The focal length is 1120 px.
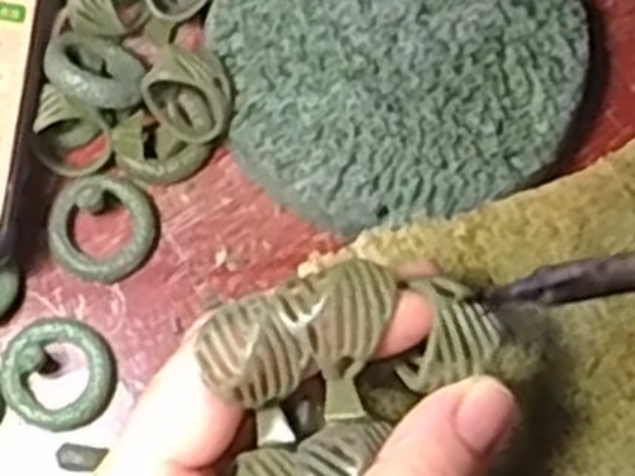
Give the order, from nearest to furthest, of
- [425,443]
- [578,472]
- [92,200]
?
1. [425,443]
2. [578,472]
3. [92,200]

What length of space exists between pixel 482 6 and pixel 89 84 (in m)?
0.11

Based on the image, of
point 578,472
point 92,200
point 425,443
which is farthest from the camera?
point 92,200

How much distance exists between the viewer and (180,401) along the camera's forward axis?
0.753ft

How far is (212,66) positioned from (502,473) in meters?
0.13

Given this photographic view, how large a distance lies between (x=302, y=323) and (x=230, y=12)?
0.12 metres

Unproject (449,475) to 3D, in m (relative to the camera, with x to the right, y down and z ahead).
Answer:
(0.026, 0.046, 0.220)

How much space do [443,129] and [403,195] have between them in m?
0.02

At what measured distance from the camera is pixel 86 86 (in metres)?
0.30

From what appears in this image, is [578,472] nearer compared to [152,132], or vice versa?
[578,472]

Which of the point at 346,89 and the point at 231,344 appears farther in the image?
the point at 346,89

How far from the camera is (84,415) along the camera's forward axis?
0.979 ft

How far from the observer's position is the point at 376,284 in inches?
9.08

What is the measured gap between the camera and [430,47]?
0.31 metres

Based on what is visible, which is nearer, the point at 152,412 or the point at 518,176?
the point at 152,412

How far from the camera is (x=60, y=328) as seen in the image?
0.986 feet

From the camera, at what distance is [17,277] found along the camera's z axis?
0.31 meters

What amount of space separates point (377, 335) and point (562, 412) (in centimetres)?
6.5

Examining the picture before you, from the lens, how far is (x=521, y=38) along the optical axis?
31.3 cm

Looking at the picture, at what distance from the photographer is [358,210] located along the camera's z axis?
0.30 m

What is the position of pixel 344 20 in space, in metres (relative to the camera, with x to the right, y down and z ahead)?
(0.007, -0.060, 0.310)

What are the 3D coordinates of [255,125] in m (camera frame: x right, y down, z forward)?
(-0.017, -0.031, 0.308)

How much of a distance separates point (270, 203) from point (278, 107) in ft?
0.10
